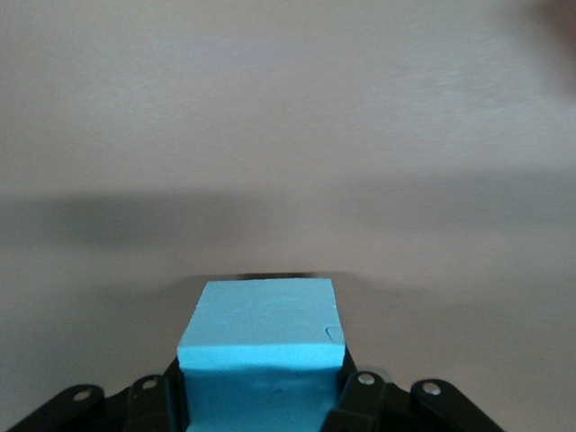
The light blue cube located at x=259, y=346 is less than 0.05 m from camera, true? Return a boolean.
false
the depth at point x=517, y=170? Measure in meters.
That's 0.180 m.
Point x=340, y=405 and point x=211, y=351: which of them is farther from the lens?
That would be point x=211, y=351.
Quick one: depth of point x=449, y=66? Measure in meters.
About 0.173 m from the camera.
What is the depth value of point x=343, y=50? Measure in meters.
It's 0.175 m away.
Let me know whether point x=345, y=238 is farther from the camera than 0.1 m. Return a boolean.
true
